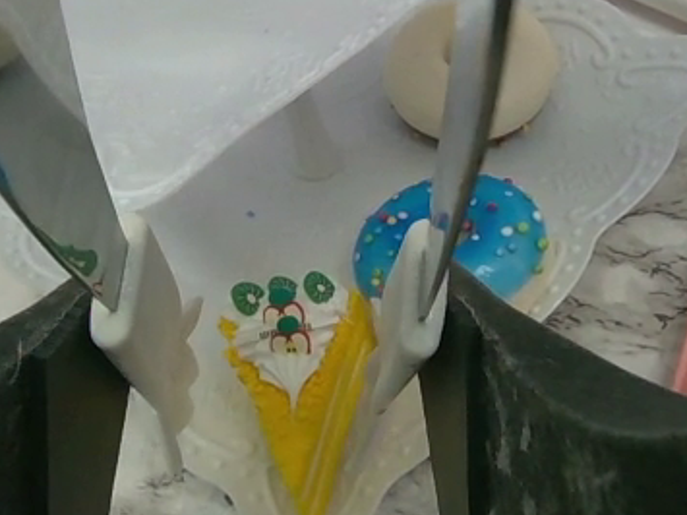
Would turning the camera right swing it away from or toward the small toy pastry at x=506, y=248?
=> toward
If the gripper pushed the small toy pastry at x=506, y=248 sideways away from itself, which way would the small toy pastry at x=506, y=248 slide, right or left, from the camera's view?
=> right
